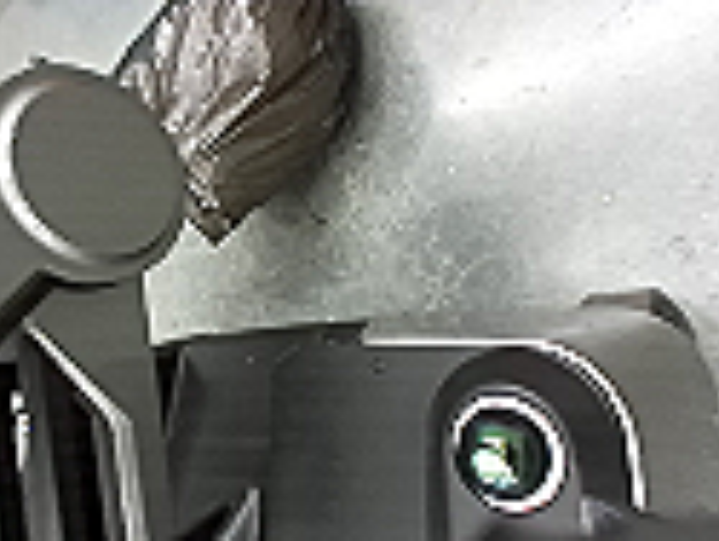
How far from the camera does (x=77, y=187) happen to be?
0.925 ft

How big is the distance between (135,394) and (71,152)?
0.142 m

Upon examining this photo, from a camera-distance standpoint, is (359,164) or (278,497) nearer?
(278,497)

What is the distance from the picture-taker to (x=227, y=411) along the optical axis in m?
0.459

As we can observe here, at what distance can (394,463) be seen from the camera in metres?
0.289

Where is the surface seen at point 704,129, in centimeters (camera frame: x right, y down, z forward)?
(29.7, -12.2, 44.9)

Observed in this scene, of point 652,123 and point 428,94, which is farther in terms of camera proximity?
point 428,94

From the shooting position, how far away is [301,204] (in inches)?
28.80

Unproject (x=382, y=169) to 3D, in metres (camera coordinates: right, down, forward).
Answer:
(0.029, -0.126, 0.649)

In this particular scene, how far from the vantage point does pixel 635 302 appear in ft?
1.262

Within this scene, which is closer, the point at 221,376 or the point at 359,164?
the point at 221,376

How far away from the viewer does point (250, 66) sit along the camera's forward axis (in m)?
0.549

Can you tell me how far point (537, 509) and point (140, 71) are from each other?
0.617 meters

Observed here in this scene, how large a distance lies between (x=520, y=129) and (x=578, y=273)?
0.536 ft

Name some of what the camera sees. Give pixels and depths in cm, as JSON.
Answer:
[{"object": "bag", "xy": [250, 117], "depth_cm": 57.7}]

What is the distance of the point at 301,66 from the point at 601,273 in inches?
14.84

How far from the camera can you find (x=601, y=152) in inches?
19.68

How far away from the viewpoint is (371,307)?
651 mm
